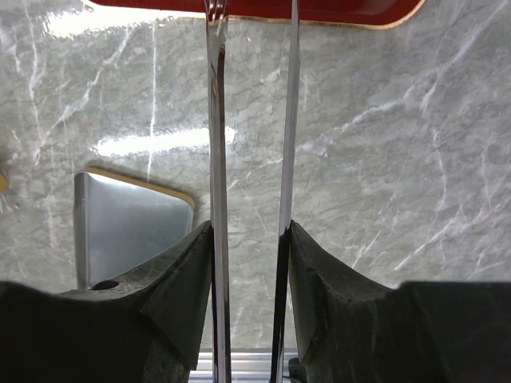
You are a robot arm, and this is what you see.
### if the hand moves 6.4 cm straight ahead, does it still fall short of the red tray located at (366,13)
Yes.

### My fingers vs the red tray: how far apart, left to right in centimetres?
Right 7.6 cm.

